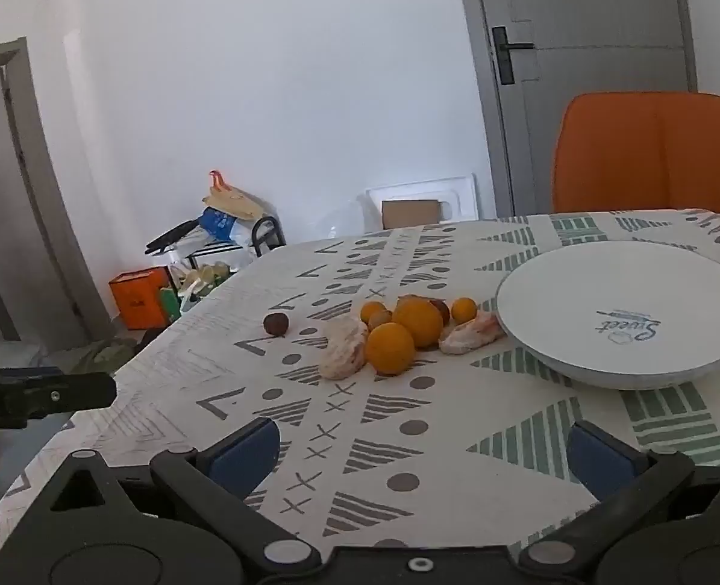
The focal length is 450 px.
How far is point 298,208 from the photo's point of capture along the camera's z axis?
2.038 metres

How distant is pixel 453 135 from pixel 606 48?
2.326 feet

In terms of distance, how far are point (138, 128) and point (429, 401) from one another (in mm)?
2401

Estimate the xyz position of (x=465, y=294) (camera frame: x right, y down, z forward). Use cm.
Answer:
(9.9, 0.1, 41.6)

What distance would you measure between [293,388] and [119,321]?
9.049 feet

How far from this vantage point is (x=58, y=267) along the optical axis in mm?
2438

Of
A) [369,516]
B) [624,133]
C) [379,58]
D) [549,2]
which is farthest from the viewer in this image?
[379,58]

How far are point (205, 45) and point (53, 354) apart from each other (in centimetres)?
225.4

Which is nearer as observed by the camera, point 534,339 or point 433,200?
point 534,339

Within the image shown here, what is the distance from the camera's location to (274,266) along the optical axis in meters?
0.653

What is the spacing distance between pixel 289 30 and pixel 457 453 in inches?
75.14

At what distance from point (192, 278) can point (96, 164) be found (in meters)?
1.108

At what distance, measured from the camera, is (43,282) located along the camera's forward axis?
2.471 m

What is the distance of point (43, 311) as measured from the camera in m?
2.546

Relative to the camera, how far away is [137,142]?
214.7 centimetres

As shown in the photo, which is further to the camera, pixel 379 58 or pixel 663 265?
pixel 379 58

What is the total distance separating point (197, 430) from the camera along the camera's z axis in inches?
13.18

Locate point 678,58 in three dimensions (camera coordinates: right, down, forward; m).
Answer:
(1.162, -0.924, 1.220)

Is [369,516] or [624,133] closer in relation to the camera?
[369,516]

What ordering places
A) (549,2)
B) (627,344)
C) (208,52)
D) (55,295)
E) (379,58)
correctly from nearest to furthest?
(627,344), (549,2), (379,58), (208,52), (55,295)

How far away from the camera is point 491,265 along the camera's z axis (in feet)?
1.512

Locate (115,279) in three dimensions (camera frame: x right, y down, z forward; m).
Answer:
(-1.534, -0.095, 2.522)

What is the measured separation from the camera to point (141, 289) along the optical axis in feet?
7.859
